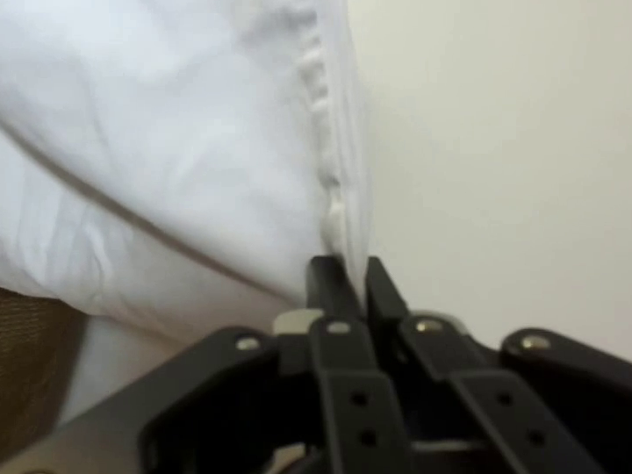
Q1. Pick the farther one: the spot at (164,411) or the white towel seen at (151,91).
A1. The white towel seen at (151,91).

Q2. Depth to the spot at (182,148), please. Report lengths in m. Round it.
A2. Roughly 0.19 metres.

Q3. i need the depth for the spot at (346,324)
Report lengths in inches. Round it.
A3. Roughly 5 inches.

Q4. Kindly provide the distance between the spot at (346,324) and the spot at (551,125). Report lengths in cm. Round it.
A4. Roughly 23 centimetres.

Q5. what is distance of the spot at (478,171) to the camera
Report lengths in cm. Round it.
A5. Roughly 34 centimetres.

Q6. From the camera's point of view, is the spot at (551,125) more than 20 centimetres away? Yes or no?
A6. Yes.

